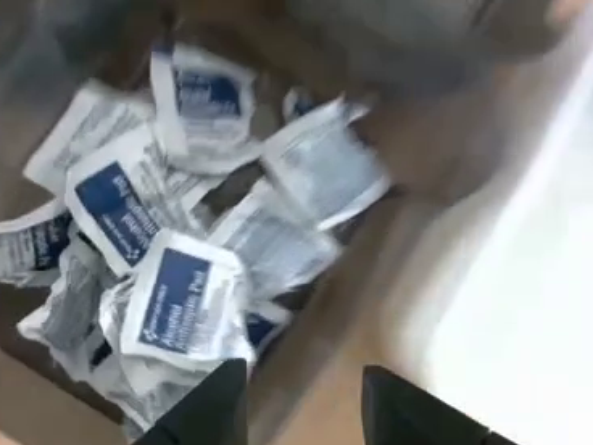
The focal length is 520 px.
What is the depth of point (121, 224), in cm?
18.9
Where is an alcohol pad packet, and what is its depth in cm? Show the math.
Position in the image: (203, 95)
Edges: (199, 48), (210, 172)
Apparent span = √((210 − 199)² + (172 − 48)²) = 124 px
Real span ≈ 4.9 cm
Distance = focal length × real span / apparent span = 520 × 4.9 / 124 = 20.5 cm
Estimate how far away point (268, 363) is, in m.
0.246
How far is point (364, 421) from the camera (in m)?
0.102
